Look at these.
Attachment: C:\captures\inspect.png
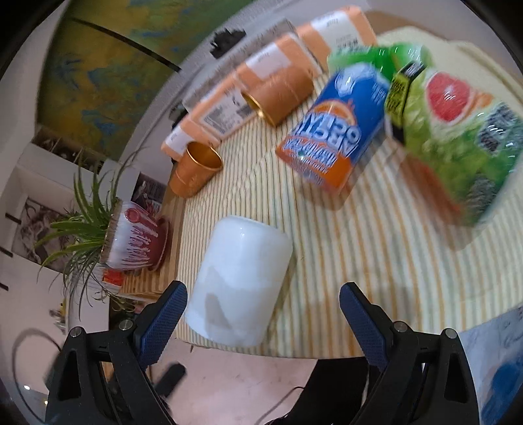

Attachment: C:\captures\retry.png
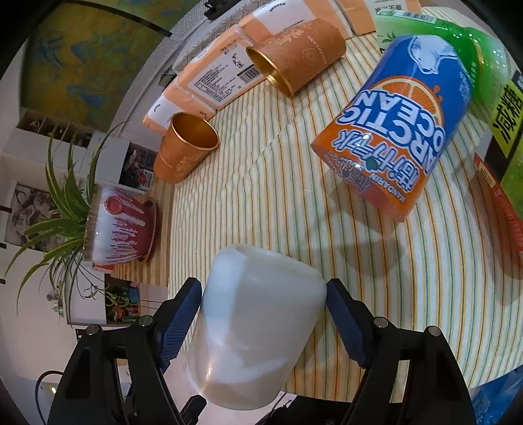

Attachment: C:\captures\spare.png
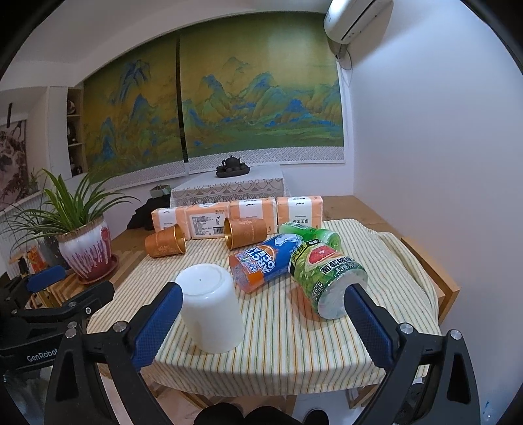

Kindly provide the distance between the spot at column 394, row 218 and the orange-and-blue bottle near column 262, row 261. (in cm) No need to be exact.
119

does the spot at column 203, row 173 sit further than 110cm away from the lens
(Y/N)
Y.

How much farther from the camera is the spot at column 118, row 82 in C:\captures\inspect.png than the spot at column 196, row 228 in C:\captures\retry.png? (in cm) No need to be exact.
85

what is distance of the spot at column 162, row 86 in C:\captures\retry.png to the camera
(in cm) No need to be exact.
136

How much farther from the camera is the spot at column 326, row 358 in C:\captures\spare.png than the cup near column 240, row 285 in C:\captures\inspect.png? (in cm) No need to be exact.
5

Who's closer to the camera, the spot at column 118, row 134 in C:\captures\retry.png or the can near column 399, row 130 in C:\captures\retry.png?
can near column 399, row 130 in C:\captures\retry.png

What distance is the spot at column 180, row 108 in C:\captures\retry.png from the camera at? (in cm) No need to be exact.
25

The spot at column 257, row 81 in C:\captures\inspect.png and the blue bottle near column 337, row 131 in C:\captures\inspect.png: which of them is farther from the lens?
spot at column 257, row 81 in C:\captures\inspect.png

